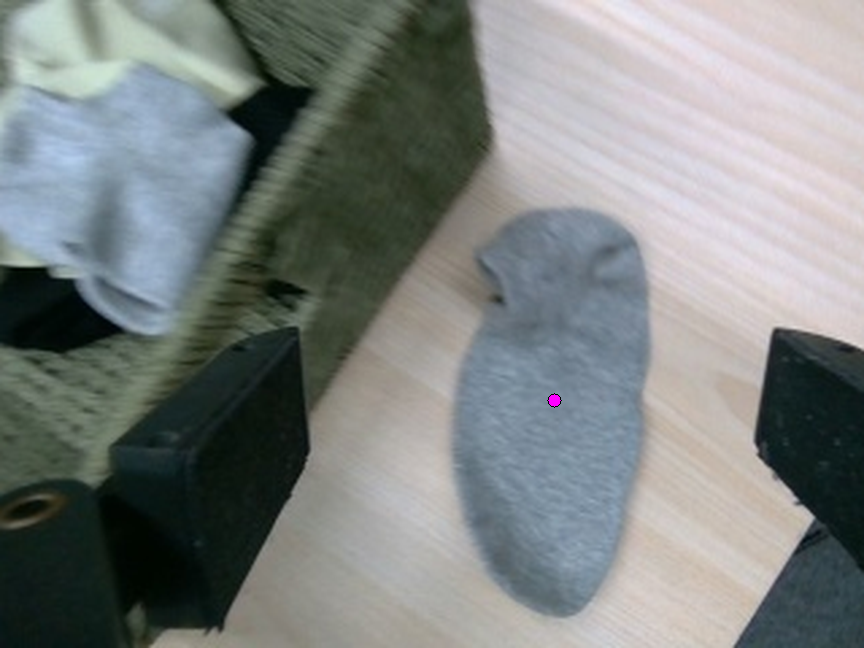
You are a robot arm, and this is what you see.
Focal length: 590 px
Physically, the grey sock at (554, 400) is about 16.2 cm in length.
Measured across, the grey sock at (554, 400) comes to 7.7 cm.
